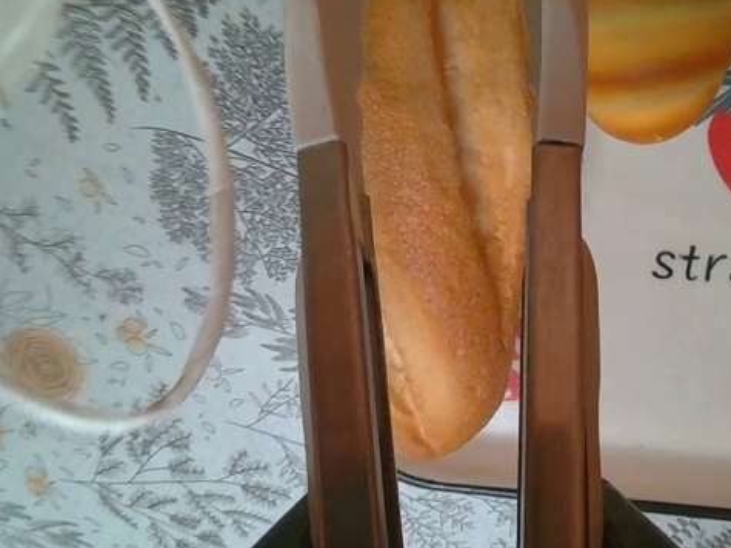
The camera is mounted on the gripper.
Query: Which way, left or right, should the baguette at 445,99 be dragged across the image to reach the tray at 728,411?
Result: Right.
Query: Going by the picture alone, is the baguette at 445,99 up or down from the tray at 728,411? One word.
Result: Up.
